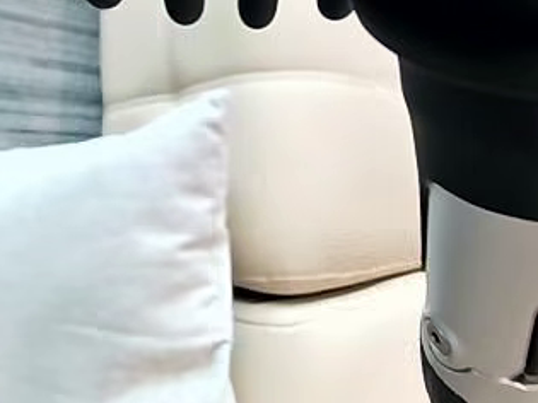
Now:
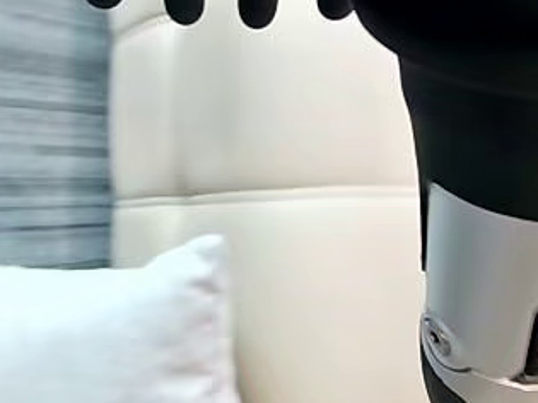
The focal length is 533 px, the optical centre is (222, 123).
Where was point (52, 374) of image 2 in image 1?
[75, 209]
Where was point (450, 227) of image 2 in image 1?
on the gripper
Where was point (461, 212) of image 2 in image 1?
on the gripper
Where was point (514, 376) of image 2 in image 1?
on the gripper
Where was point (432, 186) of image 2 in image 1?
on the gripper
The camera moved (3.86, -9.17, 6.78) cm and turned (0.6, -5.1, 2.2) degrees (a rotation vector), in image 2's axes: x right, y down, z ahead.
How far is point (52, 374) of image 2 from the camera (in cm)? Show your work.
Match in image 1: (75, 209)
Lens distortion: small
Corrected for the turn = (75, 209) rotated by (-0.6, 5.1, -2.2) degrees = (128, 218)
Parallax in y = 218 - 374 = -156 px
Pixels from centre = 218 - 123 = 95 px
Depth = (focal length * move down - pixels from centre * move ahead) / parallax = (533 * (-9.17) - 95 * 6.78) / (-156) = (-4887.61 - 644.1) / (-156) = -5531.71 / (-156) = 35.5 cm
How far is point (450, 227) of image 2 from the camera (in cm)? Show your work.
Match in image 1: it moves with the camera, so can't triangulate
Estimated depth: about 6.9 cm
